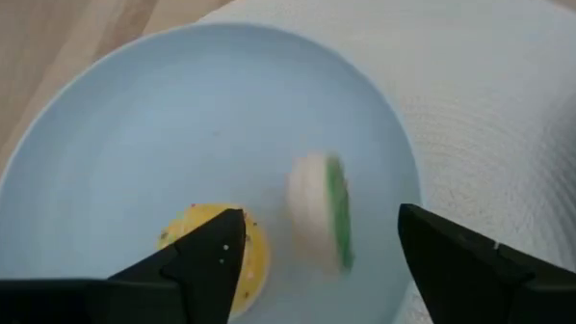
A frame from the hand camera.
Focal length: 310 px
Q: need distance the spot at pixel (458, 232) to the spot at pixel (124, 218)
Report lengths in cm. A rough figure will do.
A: 14
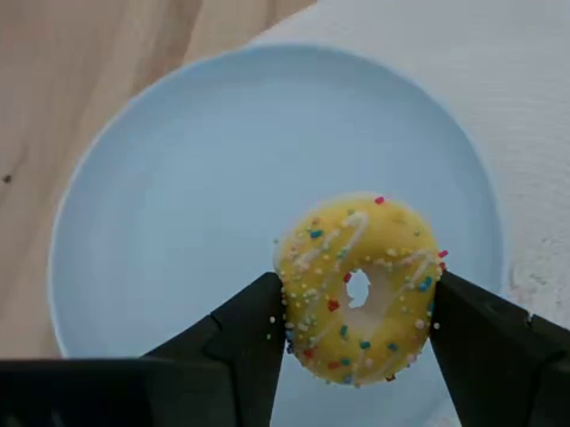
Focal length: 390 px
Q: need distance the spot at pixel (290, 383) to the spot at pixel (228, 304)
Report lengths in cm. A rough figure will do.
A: 8
